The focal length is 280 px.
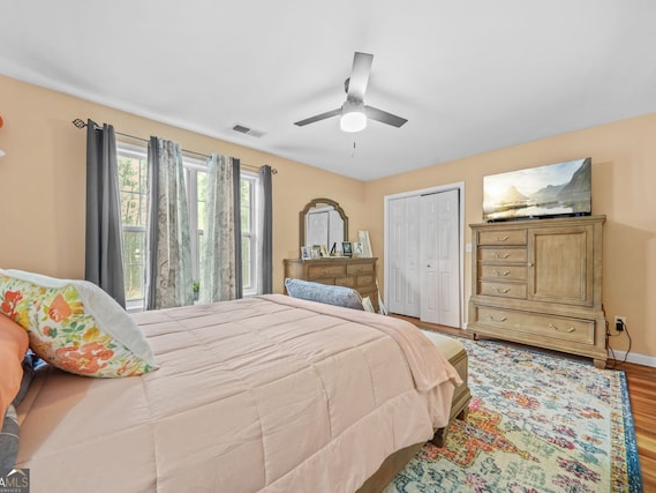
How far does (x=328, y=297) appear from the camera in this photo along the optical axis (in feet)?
7.14

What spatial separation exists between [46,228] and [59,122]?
90 centimetres

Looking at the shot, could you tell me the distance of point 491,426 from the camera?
1.85m

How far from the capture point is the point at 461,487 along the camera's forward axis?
4.53ft

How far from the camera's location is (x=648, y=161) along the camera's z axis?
2809mm

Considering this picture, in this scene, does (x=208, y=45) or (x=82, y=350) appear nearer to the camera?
(x=82, y=350)

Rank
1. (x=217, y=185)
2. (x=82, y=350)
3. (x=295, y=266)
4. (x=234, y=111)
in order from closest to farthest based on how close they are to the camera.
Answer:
1. (x=82, y=350)
2. (x=234, y=111)
3. (x=217, y=185)
4. (x=295, y=266)

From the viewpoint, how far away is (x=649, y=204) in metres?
2.80

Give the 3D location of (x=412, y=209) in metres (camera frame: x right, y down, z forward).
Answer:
(1.42, -0.62, 4.71)

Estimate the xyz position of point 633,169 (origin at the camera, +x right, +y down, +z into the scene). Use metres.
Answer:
(3.13, -0.79, 2.88)

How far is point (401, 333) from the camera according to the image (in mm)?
1533

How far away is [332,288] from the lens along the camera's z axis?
220cm

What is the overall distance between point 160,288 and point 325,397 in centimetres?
236

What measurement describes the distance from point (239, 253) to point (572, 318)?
143 inches

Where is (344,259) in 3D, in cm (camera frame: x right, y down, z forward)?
(24, 19, 418)

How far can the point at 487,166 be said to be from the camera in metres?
3.83

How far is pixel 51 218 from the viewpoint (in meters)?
2.31

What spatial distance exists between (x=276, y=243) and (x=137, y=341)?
2923 millimetres

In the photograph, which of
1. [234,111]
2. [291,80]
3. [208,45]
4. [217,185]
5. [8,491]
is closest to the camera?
[8,491]

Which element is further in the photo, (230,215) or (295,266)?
(295,266)

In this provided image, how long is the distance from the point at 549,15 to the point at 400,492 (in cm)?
270

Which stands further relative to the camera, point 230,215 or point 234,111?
point 230,215

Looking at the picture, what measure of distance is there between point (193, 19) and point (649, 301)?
4.57 metres
